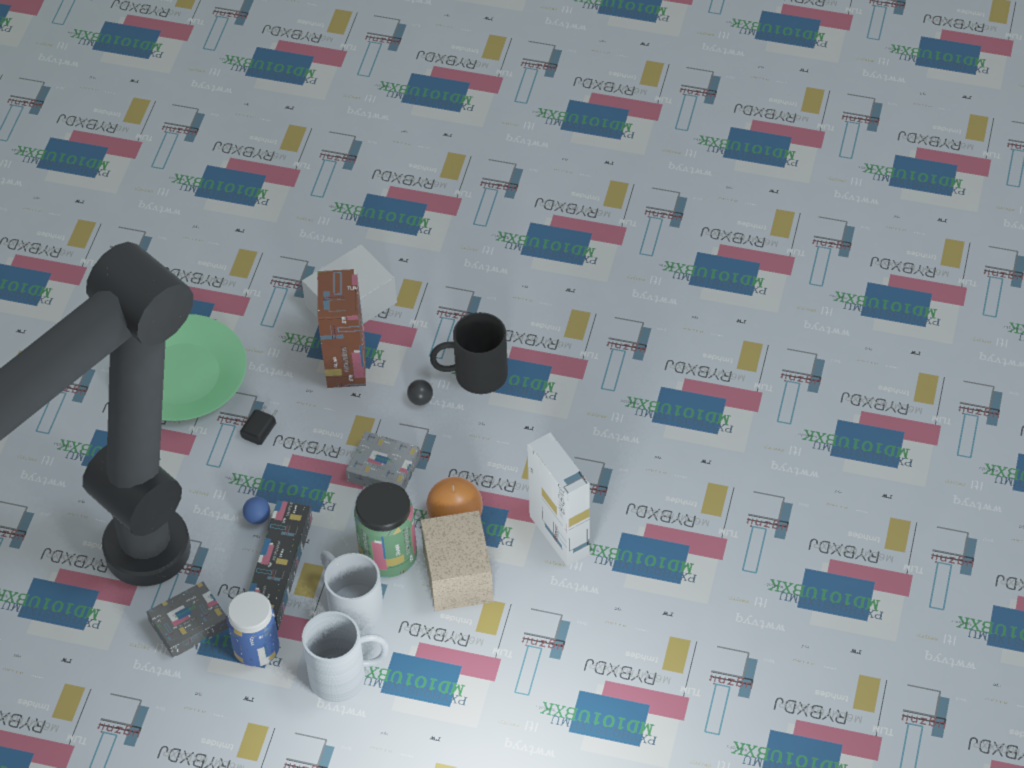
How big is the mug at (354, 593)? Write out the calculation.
Actual span ≈ 10.5 cm
Edges: (348, 554), (360, 629)
Span in the image = √((360 − 348)² + (629 − 554)²) = 76 px
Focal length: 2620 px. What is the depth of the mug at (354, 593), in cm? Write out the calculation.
Distance from the camera = focal length × actual span ÷ span in the image = 2620 × 10.5 ÷ 76 = 362.0 cm
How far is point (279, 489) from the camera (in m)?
3.801
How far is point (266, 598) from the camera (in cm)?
357.0
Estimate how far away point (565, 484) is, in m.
3.576
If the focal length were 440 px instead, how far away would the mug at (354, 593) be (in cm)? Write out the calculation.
Distance from the camera = focal length × actual span ÷ span in the image = 440 × 10.5 ÷ 76 = 60.8 cm
